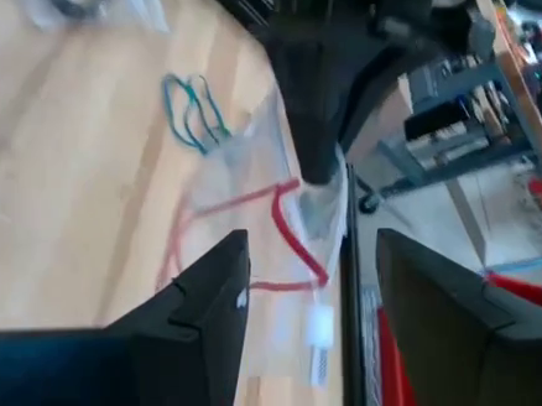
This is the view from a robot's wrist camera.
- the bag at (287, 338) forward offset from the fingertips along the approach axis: 24.5 centimeters.
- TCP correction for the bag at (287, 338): Left 0.0 centimeters and down 25.1 centimeters.
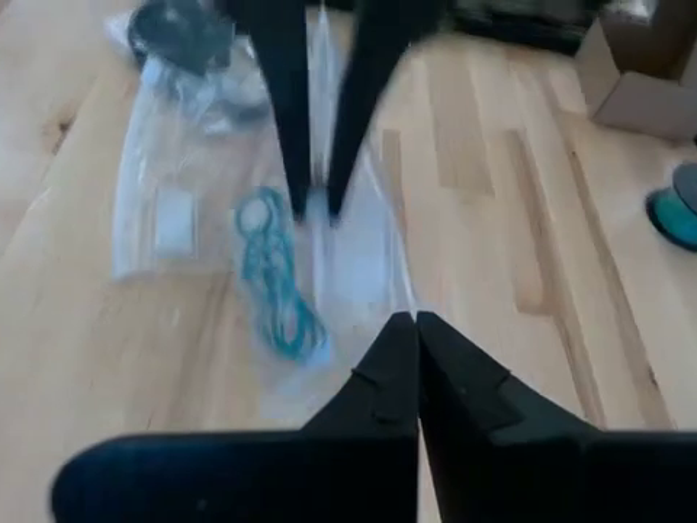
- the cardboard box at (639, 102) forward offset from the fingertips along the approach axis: 35.0 centimeters.
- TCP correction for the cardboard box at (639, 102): Right 22.7 centimeters and up 4.0 centimeters.
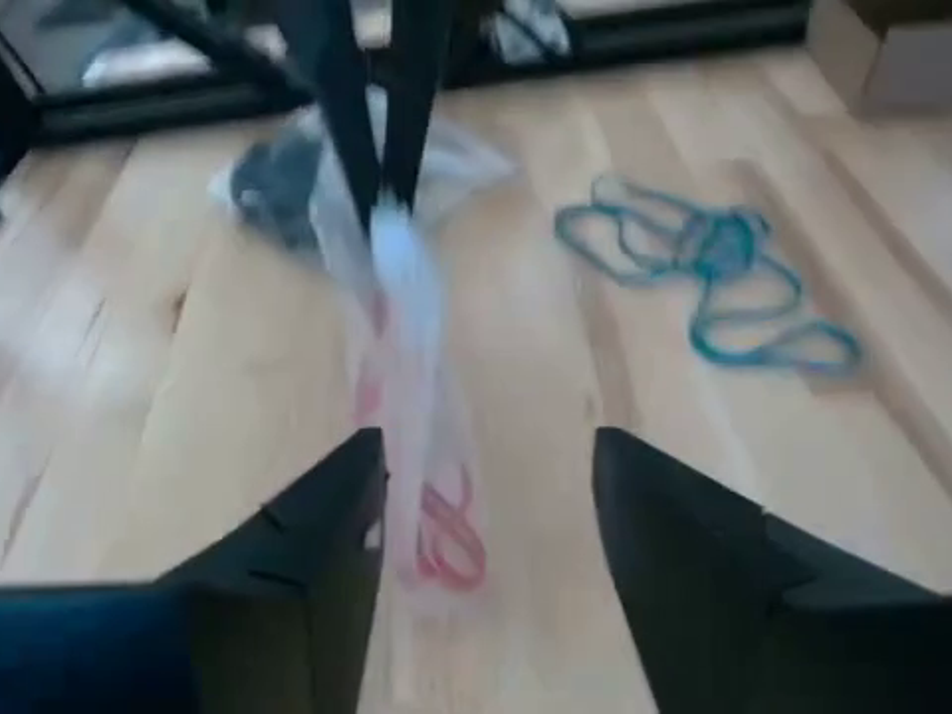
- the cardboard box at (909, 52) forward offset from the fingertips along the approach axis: 32.2 centimeters.
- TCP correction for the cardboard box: Right 26.6 centimeters and up 9.0 centimeters.
